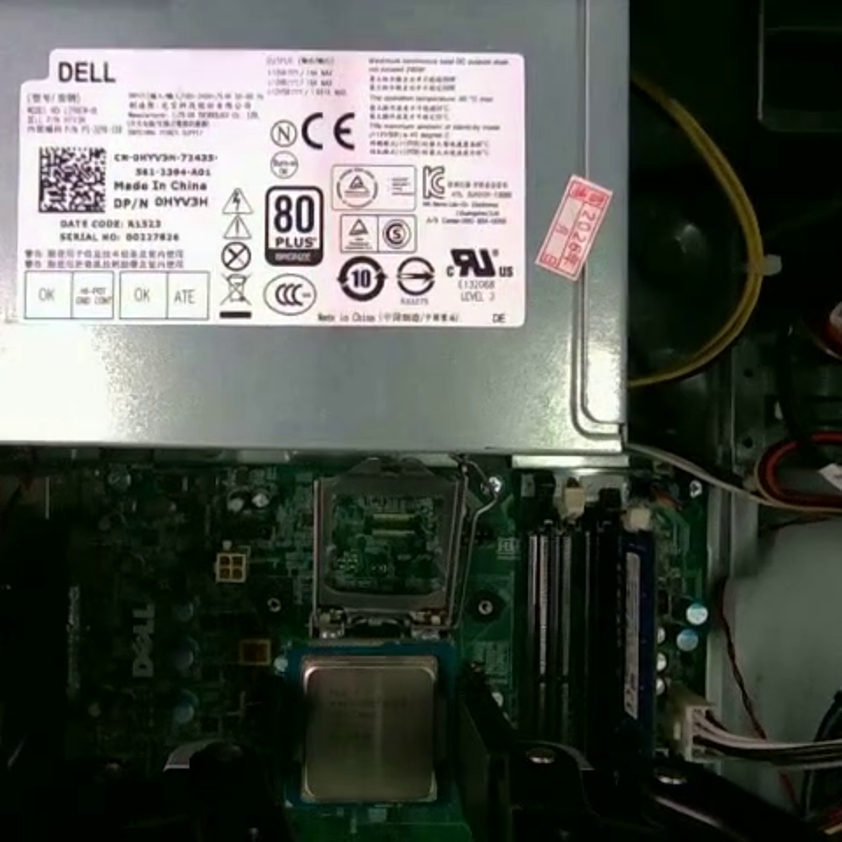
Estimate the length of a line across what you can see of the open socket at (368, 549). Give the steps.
Real span ≈ 5.1 cm
Edge pixels: (314, 548), (458, 551)
Span in pixels = √((458 - 314)² + (551 - 548)²) = 144 px
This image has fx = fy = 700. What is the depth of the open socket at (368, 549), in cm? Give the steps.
Depth = focal length × real span / span in pixels = 700 × 5.1 / 144 = 24.8 cm
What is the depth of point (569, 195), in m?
0.11
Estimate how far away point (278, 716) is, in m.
0.14
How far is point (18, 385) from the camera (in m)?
0.10
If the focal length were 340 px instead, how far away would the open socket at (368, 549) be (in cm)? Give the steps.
Depth = focal length × real span / span in pixels = 340 × 5.1 / 144 = 12.0 cm
